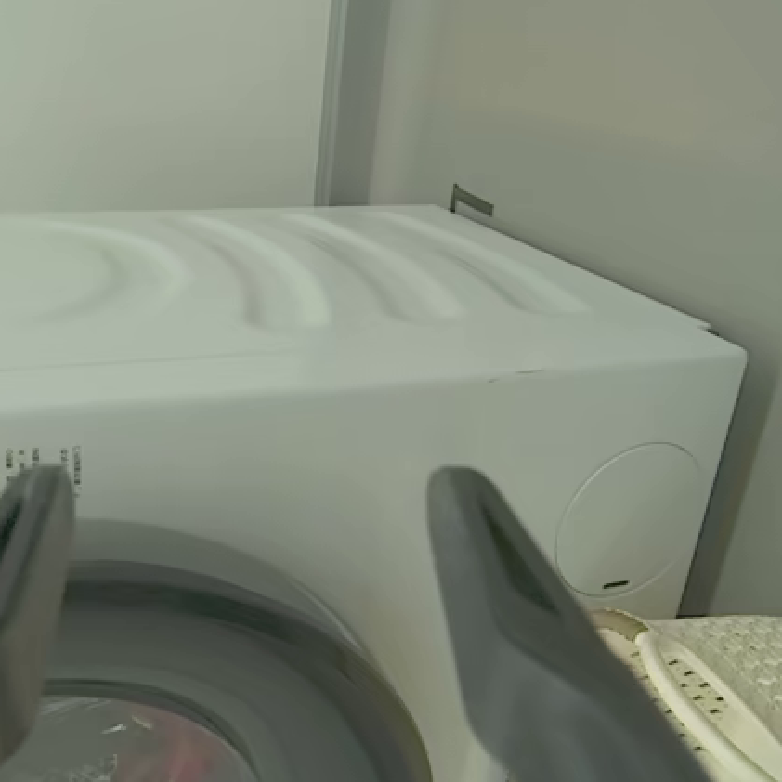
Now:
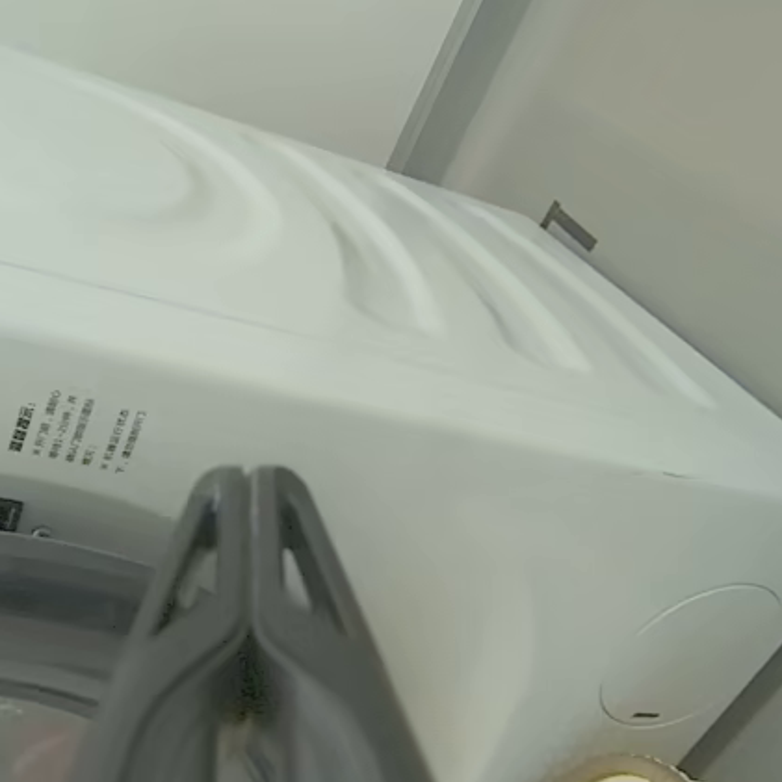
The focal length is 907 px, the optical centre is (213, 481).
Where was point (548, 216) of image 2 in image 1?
[453, 198]
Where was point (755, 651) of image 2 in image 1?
[676, 497]
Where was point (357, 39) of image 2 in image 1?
[249, 104]
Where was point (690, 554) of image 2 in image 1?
[575, 431]
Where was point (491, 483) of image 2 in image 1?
[374, 422]
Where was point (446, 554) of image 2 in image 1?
[361, 489]
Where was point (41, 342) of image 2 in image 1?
out of view
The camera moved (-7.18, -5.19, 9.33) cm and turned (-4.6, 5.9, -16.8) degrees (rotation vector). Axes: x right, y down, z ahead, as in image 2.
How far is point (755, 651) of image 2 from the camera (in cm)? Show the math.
Same point in image 1: (676, 497)
Lens distortion: small
Without the rotation = (676, 497) rotated by (4.6, -5.9, 16.8) degrees = (551, 540)
Parallax in x = 551 - 755 = -204 px
Pixels from centre = 551 - 213 = 338 px
Depth = (focal length * move right - pixels from centre * move ahead) / parallax = (907 * (-7.18) - 338 * 9.33) / (-204) = (-6512.26 - 3153.54) / (-204) = -9665.8 / (-204) = 47.4 cm
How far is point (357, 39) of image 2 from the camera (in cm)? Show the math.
Same point in image 1: (249, 104)
Lens distortion: small
Without the rotation = (249, 104) rotated by (4.6, -5.9, 16.8) degrees = (278, 33)
Parallax in x = 278 - 357 = -79 px
Pixels from centre = 278 - 213 = 65 px
Depth = (focal length * move right - pixels from centre * move ahead) / parallax = (907 * (-7.18) - 65 * 9.33) / (-79) = (-6512.26 - 606.45) / (-79) = -7118.71 / (-79) = 90.1 cm
